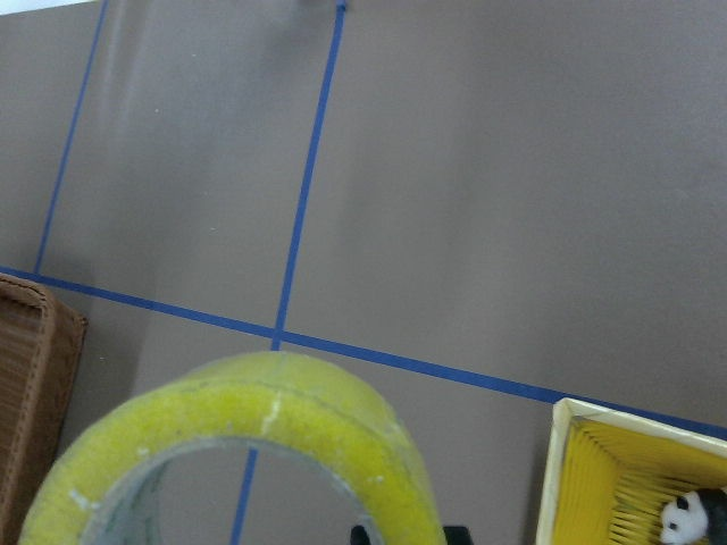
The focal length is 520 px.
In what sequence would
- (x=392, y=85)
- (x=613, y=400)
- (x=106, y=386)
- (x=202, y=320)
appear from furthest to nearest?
(x=106, y=386)
(x=202, y=320)
(x=392, y=85)
(x=613, y=400)

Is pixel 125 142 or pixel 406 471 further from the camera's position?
pixel 125 142

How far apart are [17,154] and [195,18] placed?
357 millimetres

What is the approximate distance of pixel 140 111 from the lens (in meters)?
0.745

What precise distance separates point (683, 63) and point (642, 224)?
14.0 centimetres

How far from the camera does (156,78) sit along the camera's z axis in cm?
74.2

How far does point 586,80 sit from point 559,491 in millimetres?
345

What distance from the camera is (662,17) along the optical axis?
17.49 inches

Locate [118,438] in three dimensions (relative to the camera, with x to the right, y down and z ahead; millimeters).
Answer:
(-51, 35, 109)

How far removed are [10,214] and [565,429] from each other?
2.691 ft

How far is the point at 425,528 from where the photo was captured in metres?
0.110

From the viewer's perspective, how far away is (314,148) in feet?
1.934

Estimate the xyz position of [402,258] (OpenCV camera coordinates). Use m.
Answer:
(0.039, -0.012, 0.530)

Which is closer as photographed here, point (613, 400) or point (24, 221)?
point (613, 400)

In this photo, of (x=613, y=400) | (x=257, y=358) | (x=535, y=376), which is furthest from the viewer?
(x=535, y=376)

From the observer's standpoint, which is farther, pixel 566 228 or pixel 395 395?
pixel 395 395

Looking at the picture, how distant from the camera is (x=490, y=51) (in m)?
0.526

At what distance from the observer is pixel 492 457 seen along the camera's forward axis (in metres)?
0.438

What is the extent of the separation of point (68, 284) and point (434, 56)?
584mm

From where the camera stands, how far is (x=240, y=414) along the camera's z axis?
11.0cm

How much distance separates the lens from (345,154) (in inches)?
22.81

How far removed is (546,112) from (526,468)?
312 millimetres

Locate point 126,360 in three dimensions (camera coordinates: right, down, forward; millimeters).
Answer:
(-298, 113, 659)
